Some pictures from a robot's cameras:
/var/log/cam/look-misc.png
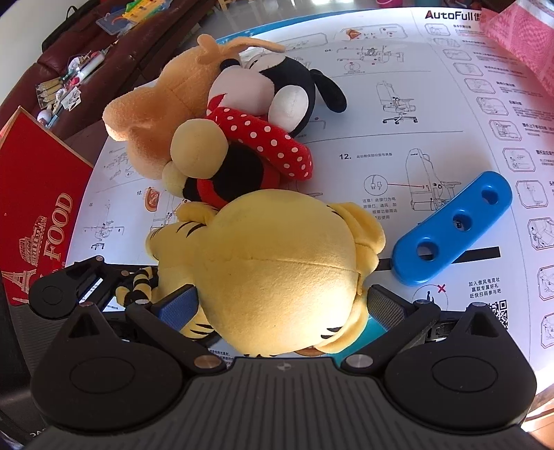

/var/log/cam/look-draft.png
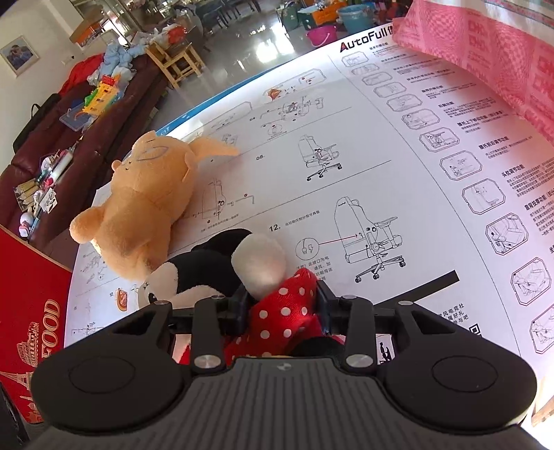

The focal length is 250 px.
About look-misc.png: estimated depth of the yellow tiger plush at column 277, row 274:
113 mm.
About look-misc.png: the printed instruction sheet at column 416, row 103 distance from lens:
239 mm.
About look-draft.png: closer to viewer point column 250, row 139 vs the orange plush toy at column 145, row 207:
The orange plush toy at column 145, row 207.
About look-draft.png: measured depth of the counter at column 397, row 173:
227 mm.
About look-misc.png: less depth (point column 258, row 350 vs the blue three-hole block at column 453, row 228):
Point column 258, row 350.
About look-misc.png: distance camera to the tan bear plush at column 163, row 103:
216 mm.
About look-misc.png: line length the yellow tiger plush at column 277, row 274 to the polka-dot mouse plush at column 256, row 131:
104 mm.
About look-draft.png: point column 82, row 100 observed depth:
1621 mm.
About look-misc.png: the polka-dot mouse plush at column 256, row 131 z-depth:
170 mm.
